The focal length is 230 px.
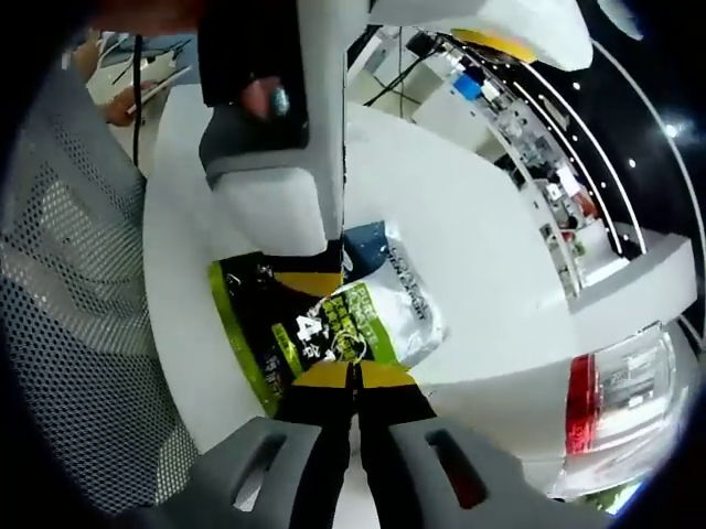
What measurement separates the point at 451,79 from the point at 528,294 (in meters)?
3.05

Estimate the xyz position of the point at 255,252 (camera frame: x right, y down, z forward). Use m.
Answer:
(-0.062, -0.004, 0.135)

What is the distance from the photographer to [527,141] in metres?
3.71

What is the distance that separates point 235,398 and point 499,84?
20.953 feet

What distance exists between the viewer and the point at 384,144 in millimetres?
284

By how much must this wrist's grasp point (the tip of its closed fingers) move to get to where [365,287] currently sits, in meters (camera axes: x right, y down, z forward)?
(-0.004, -0.036, 0.038)

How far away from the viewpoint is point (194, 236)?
0.392 ft

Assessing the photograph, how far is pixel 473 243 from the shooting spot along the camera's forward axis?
30.2cm

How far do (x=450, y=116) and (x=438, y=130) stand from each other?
24.4 centimetres

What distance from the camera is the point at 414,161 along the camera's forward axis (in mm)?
307

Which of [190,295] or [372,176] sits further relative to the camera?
[372,176]

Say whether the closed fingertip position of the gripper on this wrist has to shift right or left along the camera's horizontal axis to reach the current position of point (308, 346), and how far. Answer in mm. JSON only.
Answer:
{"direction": "left", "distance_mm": 39}

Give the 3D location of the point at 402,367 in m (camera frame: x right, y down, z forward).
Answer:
(0.034, 0.077, 0.153)

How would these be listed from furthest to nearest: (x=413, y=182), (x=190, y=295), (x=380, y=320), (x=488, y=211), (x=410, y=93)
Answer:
(x=410, y=93) → (x=488, y=211) → (x=413, y=182) → (x=380, y=320) → (x=190, y=295)

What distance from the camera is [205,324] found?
0.10 meters

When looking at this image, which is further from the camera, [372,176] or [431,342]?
[372,176]

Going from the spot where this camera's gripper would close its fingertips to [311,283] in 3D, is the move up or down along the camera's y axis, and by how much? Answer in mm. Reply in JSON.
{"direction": "up", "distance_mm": 45}

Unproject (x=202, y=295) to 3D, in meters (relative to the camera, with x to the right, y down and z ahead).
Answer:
(-0.086, 0.020, 0.110)

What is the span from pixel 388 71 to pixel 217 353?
3.70m

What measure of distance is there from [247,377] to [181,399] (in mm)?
42

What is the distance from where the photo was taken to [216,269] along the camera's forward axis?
0.388 ft

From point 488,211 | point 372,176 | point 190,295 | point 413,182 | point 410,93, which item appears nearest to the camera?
point 190,295

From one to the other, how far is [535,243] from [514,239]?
11.35 inches

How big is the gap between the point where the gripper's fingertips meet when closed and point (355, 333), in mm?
23

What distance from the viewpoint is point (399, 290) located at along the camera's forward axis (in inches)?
7.14

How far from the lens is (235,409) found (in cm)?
9.3

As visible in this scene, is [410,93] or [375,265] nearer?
[375,265]
